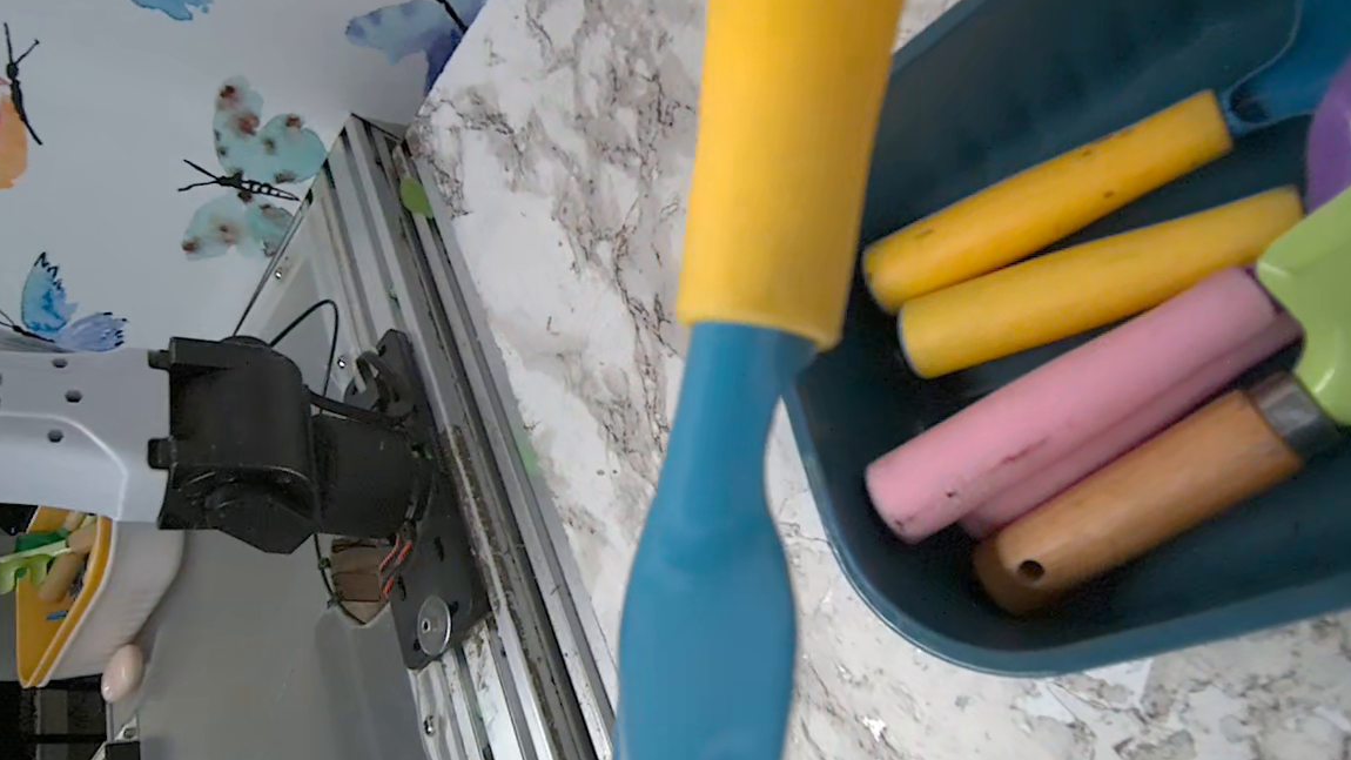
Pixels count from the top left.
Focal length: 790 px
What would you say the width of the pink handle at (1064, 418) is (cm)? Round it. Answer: 3 cm
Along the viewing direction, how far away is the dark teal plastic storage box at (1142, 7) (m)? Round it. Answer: 0.22 m
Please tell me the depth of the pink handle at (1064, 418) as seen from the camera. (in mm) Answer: 206 mm
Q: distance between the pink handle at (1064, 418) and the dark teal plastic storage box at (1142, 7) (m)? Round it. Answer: 0.11 m
